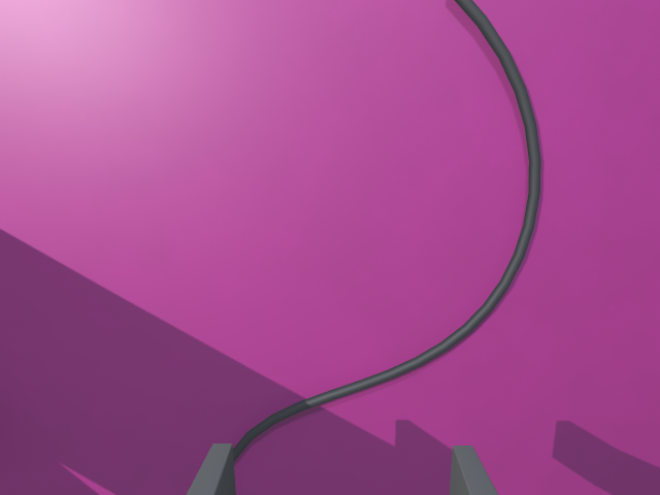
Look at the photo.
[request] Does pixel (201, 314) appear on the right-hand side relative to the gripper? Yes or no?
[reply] no
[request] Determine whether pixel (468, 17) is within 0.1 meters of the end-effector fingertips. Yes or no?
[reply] no
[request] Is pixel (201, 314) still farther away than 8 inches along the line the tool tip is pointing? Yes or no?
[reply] no
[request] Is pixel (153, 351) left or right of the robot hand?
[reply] left
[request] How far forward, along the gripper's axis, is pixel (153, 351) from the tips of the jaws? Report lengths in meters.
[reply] ~0.092 meters
